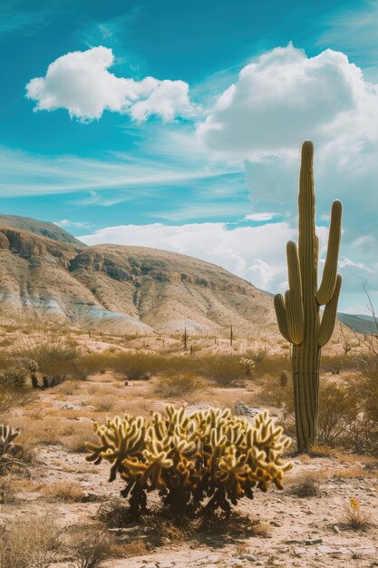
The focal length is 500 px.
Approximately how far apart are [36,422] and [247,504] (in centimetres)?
658

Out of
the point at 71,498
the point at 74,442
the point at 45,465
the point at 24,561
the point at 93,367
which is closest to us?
the point at 24,561

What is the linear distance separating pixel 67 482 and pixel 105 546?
10.3ft

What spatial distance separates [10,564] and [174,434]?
2.14m

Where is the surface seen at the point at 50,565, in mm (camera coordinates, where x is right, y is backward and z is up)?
(-1184, -4281, -2403)

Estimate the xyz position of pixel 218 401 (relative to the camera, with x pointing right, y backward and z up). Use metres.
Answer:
(1.04, -17.48, -4.09)

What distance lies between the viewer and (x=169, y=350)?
125ft

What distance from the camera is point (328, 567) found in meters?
4.27

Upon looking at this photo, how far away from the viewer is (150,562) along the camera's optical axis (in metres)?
4.46

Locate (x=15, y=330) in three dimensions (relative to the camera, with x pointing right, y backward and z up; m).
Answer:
(-15.15, -43.88, -4.09)

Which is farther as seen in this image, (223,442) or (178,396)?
(178,396)

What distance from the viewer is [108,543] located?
4.55 metres

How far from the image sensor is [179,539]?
16.6 ft

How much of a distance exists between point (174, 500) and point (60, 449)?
5037 mm

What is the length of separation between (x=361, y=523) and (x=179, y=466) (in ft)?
6.94

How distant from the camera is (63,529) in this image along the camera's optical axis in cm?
519

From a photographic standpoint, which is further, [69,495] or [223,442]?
[69,495]

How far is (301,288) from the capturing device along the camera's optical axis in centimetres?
998

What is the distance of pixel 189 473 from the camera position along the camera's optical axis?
5367 mm

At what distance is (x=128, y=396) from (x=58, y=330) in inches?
1111

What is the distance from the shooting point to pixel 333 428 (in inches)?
443

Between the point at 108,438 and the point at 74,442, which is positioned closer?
the point at 108,438

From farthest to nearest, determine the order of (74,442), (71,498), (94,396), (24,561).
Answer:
(94,396)
(74,442)
(71,498)
(24,561)
